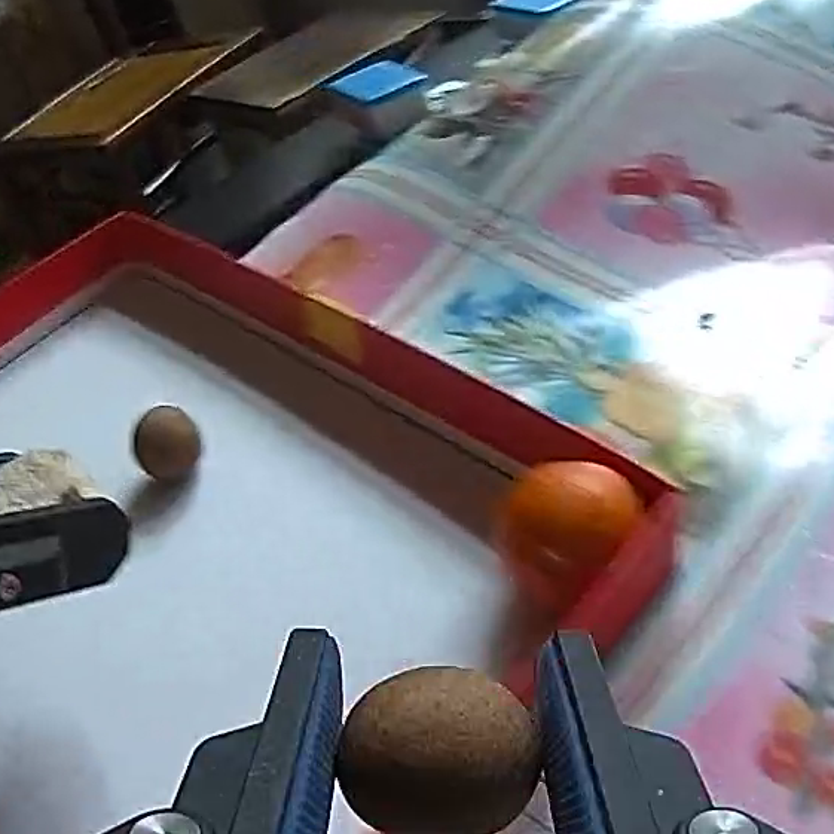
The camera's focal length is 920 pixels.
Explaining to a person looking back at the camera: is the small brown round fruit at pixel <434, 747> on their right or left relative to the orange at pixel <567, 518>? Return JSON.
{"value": "right"}
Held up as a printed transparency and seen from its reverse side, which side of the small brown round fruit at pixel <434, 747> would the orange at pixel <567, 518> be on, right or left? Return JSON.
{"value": "left"}
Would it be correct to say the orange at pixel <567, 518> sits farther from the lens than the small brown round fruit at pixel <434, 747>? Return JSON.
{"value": "yes"}
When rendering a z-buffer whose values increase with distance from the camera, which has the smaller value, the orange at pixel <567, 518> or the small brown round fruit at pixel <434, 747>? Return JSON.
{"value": "the small brown round fruit"}
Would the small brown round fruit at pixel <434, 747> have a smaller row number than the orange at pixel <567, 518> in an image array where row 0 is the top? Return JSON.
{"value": "no"}
